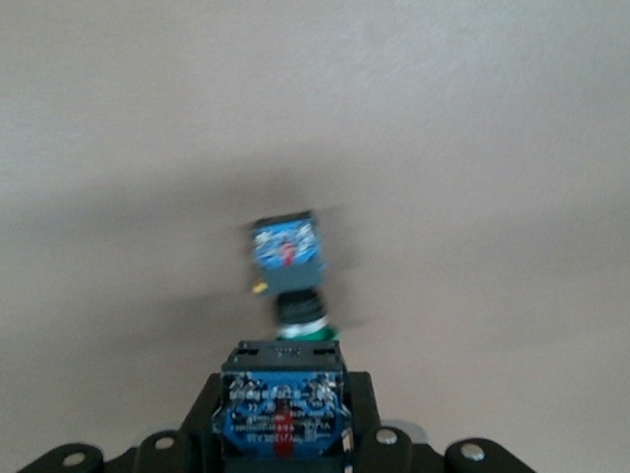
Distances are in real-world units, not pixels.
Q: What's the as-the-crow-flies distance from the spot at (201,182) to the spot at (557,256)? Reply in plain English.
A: The direct distance between the spot at (201,182) and the spot at (557,256) works out to 21.9 centimeters.
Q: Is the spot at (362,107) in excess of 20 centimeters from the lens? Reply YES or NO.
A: YES
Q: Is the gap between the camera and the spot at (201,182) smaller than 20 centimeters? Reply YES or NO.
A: NO
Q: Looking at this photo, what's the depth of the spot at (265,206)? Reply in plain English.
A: The photo places the spot at (265,206) at a depth of 28.6 centimeters.
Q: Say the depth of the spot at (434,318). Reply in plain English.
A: Looking through the camera, the spot at (434,318) is about 30.3 centimeters away.
